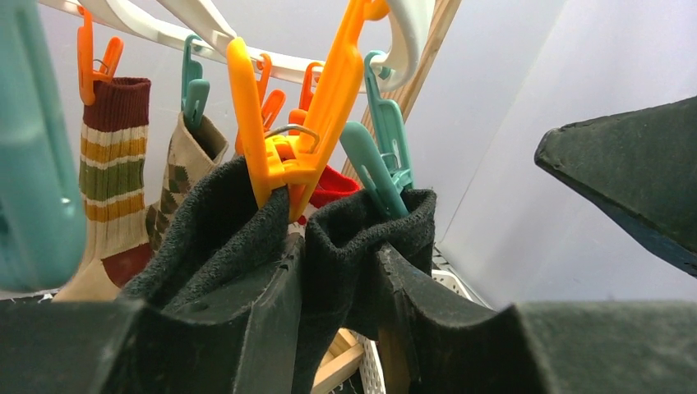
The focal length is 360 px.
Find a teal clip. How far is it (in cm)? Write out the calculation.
Position in the image: (195, 85)
Edge pixels: (181, 81), (208, 82)
Size in pixels = √((208 − 181)² + (82 − 81)²) = 27 px
Real size ≈ 2.2 cm
Distance = focal length × real size / size in pixels = 360 × 2.2 / 27 = 29.3 cm
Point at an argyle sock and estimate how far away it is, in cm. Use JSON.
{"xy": [196, 148], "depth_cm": 28.0}
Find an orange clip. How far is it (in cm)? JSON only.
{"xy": [88, 74], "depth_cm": 27.6}
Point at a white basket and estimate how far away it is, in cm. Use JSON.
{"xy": [371, 367], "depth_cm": 47.0}
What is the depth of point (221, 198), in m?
0.102
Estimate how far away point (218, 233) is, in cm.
10.2
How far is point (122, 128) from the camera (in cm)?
30.7
